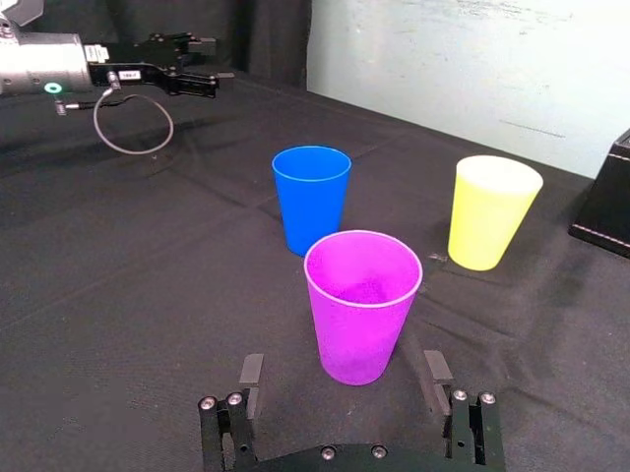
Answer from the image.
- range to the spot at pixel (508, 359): 26 cm
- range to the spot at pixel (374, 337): 20 cm
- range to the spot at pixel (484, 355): 26 cm
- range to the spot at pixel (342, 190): 31 cm
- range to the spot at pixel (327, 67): 104 cm
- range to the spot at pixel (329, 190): 30 cm
